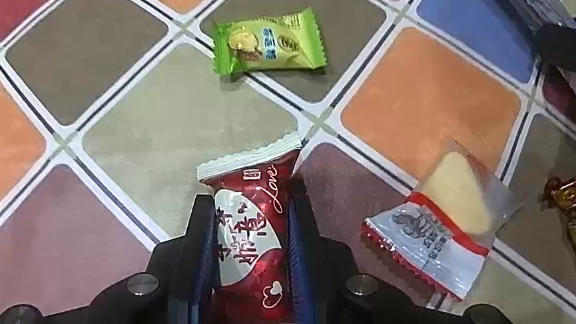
In three-dimensional space, how far apart are the green packet near column 290, row 40 and the red snack near column 250, row 299, in cm?
approx. 10.5 cm
Planning a pinch grasp: is the green packet narrower than the 5 cm finger gap? (Y/N)
Y
what length is the green packet
[cm]
approx. 4.5 cm
